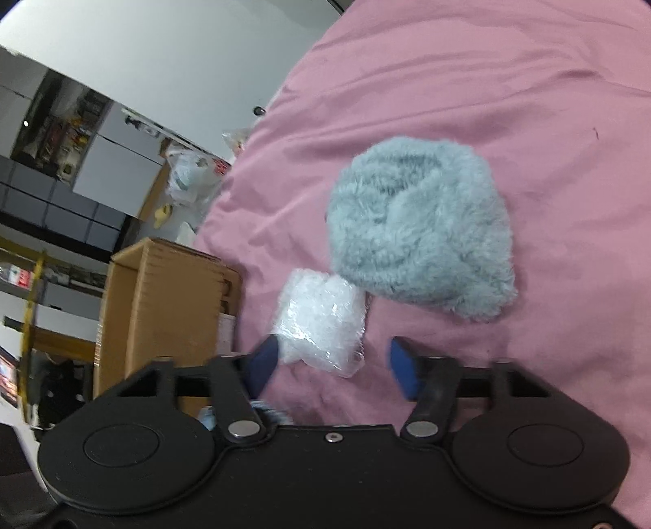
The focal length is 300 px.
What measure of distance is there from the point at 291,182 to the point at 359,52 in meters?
0.15

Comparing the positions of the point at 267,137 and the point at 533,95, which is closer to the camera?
the point at 533,95

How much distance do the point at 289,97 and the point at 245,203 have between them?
0.13 meters

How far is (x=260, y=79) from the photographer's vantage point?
1.07 m

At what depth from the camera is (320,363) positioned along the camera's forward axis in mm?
162

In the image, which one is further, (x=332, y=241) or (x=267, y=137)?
(x=267, y=137)

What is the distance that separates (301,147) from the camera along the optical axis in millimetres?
255

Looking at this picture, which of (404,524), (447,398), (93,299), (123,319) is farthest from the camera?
(93,299)

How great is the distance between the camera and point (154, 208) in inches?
77.64

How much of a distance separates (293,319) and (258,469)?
0.13 meters

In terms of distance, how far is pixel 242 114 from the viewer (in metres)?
1.12

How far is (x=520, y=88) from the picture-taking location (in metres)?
0.14

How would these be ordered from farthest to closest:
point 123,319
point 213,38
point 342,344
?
1. point 213,38
2. point 123,319
3. point 342,344

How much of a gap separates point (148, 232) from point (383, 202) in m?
2.31

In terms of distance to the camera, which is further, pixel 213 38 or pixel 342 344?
pixel 213 38

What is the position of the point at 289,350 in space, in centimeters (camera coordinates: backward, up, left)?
(-17.7, -4.9, 2.7)

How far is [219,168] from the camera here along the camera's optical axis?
1185 millimetres

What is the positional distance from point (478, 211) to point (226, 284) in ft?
0.71

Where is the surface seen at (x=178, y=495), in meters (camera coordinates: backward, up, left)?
(-0.034, -0.037, 0.025)

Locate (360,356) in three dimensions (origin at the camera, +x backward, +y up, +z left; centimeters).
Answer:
(-16.2, -4.8, -1.5)

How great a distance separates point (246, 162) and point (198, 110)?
965 mm

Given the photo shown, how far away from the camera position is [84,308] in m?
1.94

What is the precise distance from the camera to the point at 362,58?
0.24 meters
